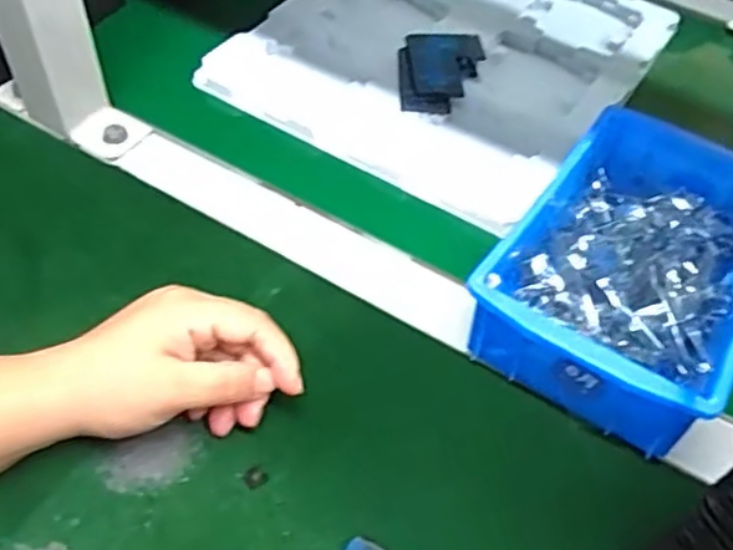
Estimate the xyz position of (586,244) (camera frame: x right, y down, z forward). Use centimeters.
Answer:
(13.0, -1.8, 44.4)

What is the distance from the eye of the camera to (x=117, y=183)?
0.50m

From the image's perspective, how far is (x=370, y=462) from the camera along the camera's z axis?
39.5 centimetres

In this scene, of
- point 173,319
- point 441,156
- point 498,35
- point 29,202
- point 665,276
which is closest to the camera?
point 173,319

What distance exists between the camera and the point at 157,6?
647 millimetres

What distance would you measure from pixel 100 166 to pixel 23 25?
5.23 inches

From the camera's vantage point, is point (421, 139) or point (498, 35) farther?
point (498, 35)

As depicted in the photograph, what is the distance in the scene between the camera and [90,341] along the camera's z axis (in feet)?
1.18

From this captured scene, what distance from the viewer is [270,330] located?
1.218 ft

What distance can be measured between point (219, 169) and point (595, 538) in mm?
336

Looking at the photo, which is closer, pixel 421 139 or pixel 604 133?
pixel 604 133

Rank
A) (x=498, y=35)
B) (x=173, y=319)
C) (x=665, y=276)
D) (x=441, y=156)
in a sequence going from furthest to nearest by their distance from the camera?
(x=498, y=35) > (x=441, y=156) > (x=665, y=276) > (x=173, y=319)

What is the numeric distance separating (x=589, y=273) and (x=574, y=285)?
0.01 meters

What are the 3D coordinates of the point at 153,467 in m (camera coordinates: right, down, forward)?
(-0.105, 0.095, 0.381)

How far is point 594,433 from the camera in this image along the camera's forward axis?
15.89 inches

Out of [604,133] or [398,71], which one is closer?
[604,133]

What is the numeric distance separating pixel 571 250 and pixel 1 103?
1.360 feet

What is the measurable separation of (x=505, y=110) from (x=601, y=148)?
10.0 cm

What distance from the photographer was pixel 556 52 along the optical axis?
62.2cm

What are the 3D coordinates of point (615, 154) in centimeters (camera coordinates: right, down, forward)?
(16.3, -7.9, 49.2)

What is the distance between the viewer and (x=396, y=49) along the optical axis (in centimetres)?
60.6

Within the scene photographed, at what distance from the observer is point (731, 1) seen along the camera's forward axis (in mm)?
684

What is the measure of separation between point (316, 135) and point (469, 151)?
11.1 centimetres
